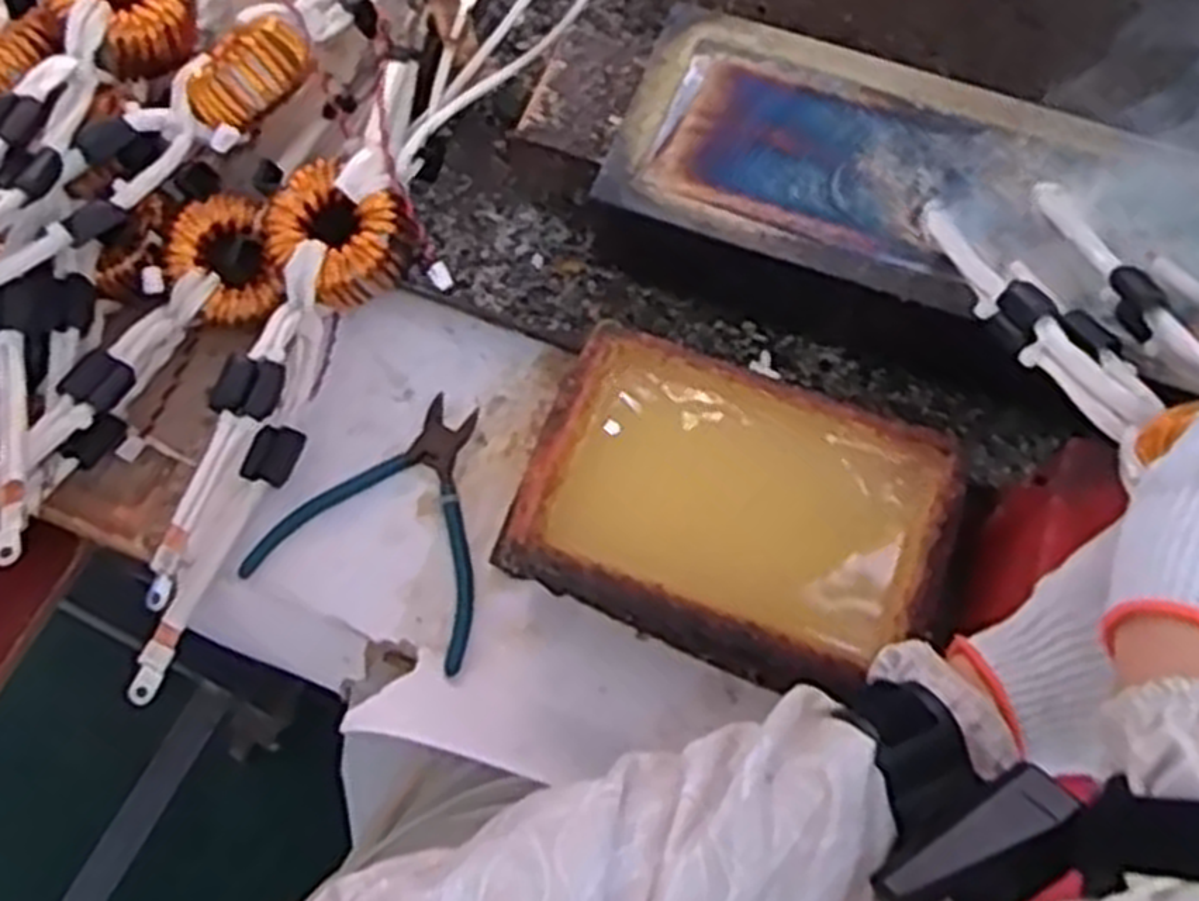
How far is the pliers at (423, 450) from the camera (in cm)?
60.9
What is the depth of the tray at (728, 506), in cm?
57.7
